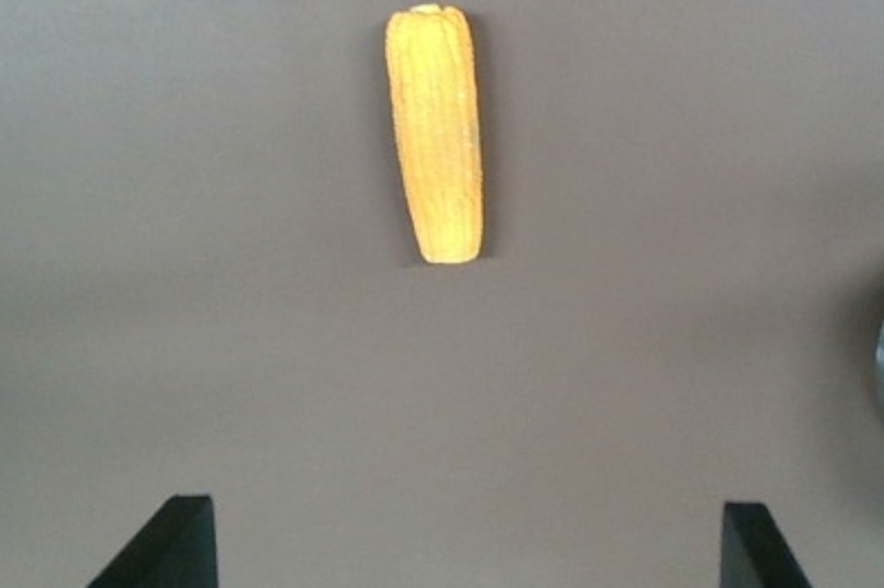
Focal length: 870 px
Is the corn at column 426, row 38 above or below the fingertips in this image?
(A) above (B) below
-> A
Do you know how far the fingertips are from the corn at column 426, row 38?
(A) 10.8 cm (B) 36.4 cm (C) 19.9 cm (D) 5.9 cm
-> B
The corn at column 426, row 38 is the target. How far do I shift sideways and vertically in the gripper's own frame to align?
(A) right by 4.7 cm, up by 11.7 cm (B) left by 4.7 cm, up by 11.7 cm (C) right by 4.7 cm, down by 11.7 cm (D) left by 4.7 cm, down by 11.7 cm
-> B
